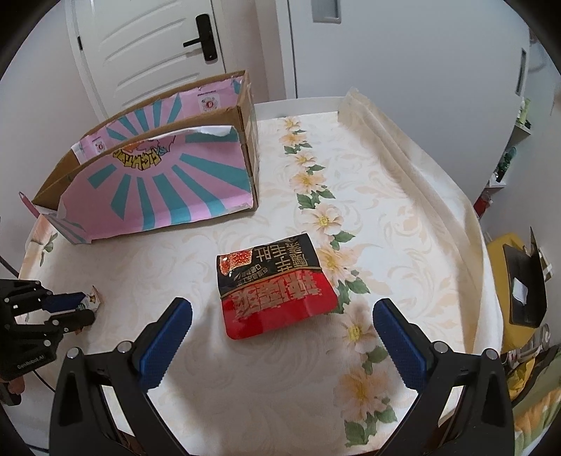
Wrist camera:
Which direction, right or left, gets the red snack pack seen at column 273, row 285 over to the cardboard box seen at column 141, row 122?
left

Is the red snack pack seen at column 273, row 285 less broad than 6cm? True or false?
False.

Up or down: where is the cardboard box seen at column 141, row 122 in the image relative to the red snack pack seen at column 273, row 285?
up

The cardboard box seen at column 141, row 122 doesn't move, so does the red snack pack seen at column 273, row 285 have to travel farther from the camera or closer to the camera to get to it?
farther

